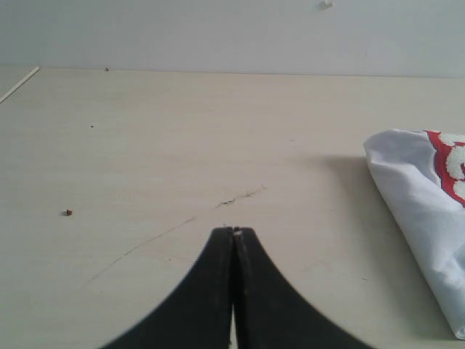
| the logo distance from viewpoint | 394 millimeters. |
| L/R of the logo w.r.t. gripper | Right. |
